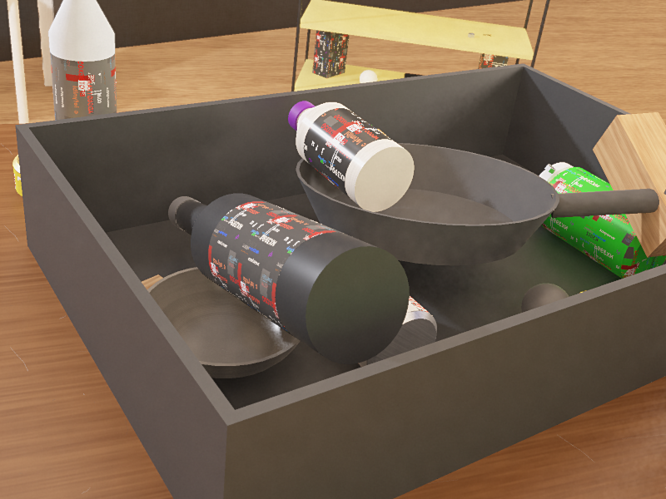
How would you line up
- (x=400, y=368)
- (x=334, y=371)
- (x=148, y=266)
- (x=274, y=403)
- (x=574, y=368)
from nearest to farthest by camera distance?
1. (x=274, y=403)
2. (x=400, y=368)
3. (x=574, y=368)
4. (x=334, y=371)
5. (x=148, y=266)

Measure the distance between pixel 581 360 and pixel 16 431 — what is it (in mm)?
399

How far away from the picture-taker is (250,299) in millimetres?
555

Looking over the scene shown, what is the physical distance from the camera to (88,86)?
85.4 centimetres

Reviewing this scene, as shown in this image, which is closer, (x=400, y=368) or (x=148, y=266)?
(x=400, y=368)

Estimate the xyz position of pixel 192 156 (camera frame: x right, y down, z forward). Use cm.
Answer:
(-13.6, -9.0, 78.8)

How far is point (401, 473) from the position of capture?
20.77 inches

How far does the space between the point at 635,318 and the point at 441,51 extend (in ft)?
10.839

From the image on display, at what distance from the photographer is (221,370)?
576 millimetres

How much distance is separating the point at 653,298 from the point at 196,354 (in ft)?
1.140

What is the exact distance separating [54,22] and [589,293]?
602 mm

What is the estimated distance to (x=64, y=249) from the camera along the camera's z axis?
0.629 metres

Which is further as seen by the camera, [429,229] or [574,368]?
[429,229]

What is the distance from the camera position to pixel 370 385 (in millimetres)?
461

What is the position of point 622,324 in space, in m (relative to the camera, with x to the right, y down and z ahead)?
(0.212, 0.055, 0.594)

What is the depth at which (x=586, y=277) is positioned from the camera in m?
0.803

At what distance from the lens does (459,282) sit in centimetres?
76.9

